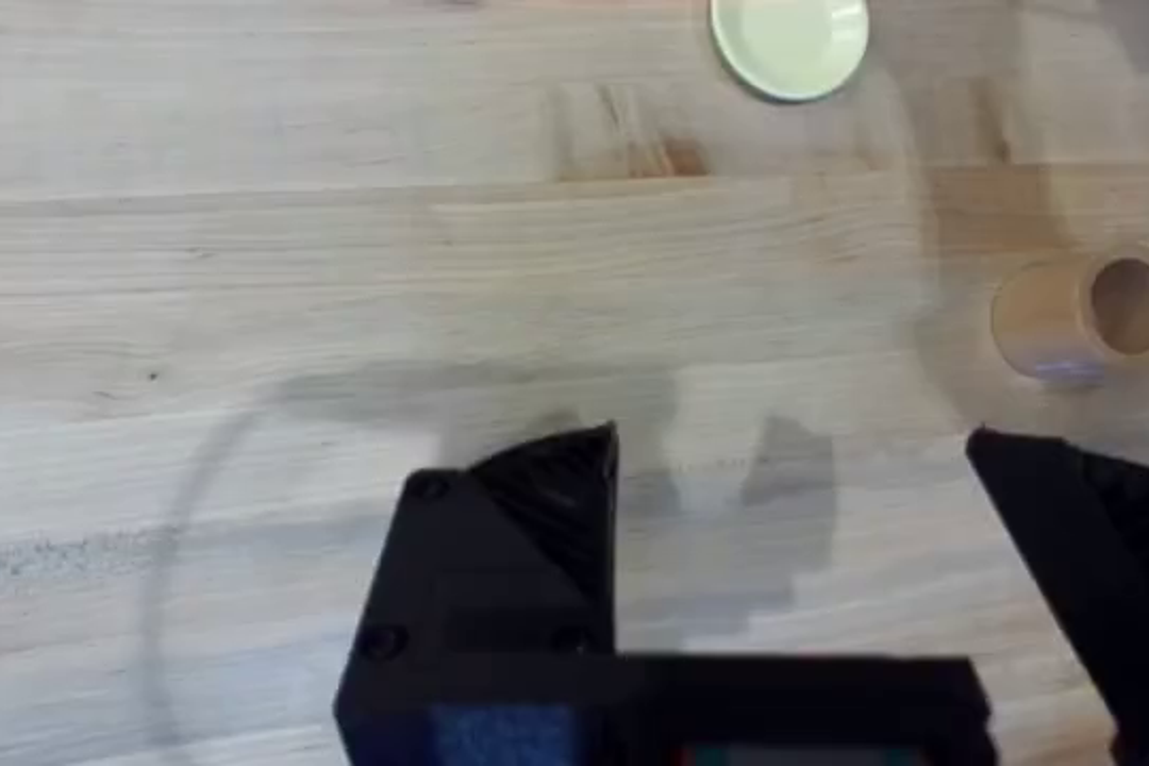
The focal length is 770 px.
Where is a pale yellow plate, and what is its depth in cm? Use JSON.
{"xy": [792, 45], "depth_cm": 37.9}
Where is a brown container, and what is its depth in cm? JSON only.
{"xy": [1090, 320], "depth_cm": 34.5}
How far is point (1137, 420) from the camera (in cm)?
41.4
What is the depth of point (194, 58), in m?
0.329
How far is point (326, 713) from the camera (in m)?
0.331
